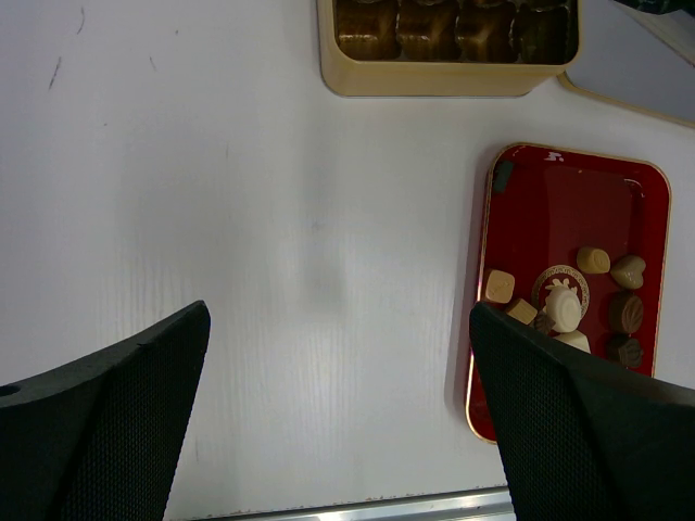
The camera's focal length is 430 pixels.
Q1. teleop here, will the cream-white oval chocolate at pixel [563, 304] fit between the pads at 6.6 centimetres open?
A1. Yes

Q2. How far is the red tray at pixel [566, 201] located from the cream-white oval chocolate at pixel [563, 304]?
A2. Approximately 8.7 centimetres

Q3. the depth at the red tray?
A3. Approximately 35.8 centimetres

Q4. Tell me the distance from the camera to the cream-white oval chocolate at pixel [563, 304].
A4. Approximately 34.5 centimetres

